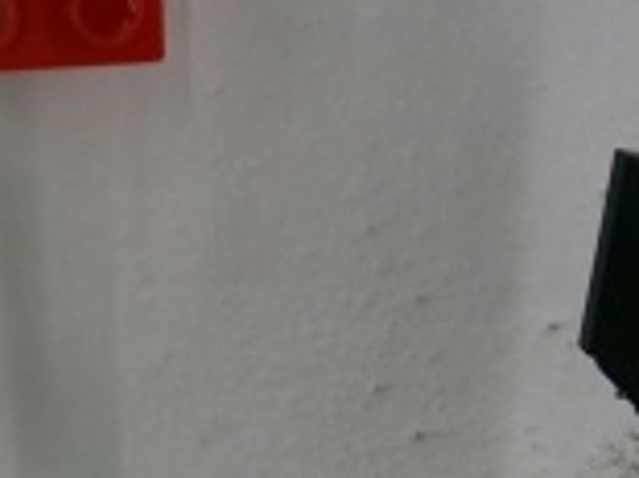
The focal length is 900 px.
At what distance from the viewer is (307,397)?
0.185 meters

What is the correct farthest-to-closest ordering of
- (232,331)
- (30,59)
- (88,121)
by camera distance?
(232,331) → (88,121) → (30,59)

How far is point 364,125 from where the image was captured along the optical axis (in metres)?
0.172

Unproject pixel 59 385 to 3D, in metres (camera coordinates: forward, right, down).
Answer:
(0.169, -0.050, 0.028)

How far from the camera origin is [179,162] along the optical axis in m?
0.163

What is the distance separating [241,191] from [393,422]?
58mm

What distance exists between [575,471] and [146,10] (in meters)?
0.141

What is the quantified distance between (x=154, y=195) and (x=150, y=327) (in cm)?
2.6

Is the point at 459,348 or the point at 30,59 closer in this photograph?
the point at 30,59

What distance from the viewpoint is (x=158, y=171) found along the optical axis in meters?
0.162

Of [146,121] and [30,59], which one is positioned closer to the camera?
[30,59]

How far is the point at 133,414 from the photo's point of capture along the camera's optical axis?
175 millimetres

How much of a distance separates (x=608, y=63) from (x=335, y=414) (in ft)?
0.278

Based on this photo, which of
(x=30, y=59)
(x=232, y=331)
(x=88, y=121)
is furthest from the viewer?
(x=232, y=331)

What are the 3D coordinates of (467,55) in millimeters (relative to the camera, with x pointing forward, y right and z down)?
(174, 26, -34)

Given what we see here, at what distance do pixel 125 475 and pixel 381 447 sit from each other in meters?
0.052

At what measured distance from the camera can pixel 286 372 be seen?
182 mm

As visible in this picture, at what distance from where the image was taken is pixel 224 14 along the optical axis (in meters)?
0.158

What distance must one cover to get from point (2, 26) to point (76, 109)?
0.045 m

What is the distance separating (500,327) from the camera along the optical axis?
0.193 meters

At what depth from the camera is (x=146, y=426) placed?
176 mm

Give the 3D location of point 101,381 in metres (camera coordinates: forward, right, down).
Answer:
(0.171, -0.042, 0.028)
